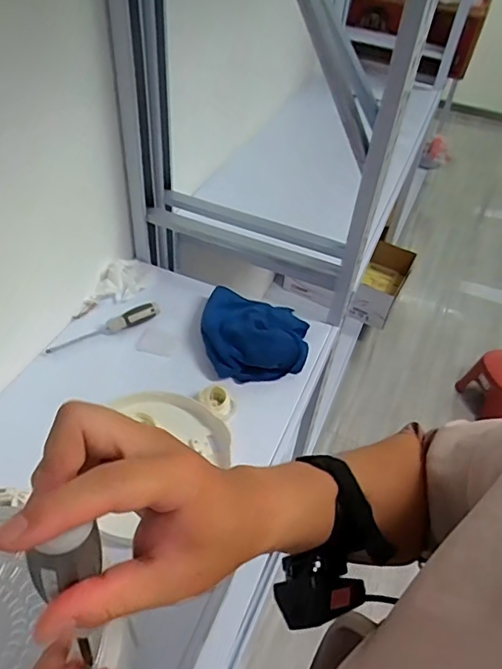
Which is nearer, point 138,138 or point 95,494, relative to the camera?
point 95,494

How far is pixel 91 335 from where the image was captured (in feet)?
2.753

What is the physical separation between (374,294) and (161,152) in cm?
138.2

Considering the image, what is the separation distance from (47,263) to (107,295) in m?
0.113

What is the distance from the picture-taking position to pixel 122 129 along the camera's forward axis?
2.714 ft

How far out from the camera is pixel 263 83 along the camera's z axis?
3.202 feet

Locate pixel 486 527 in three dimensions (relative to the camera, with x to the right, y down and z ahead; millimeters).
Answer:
(127, 105, 281)

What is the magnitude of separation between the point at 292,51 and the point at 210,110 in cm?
39.4

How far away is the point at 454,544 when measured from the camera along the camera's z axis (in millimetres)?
291

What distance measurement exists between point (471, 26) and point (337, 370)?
1265 mm

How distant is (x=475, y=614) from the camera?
25.2 centimetres

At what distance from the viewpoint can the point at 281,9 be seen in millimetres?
698

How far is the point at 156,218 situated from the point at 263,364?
362 millimetres

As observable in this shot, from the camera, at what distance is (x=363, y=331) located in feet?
7.142

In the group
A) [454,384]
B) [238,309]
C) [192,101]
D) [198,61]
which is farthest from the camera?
[454,384]

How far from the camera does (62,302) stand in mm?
879

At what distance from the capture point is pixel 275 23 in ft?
2.465

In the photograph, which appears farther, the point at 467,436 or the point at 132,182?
the point at 132,182

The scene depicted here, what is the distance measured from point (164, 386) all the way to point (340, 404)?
51.55 inches

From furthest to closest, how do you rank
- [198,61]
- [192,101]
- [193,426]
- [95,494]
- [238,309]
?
1. [192,101]
2. [198,61]
3. [238,309]
4. [193,426]
5. [95,494]

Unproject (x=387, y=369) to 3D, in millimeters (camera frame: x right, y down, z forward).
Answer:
(570, 147, 2162)

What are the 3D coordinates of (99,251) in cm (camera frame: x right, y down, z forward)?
(-26.6, -14.5, 90.9)

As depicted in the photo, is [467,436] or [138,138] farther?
[138,138]
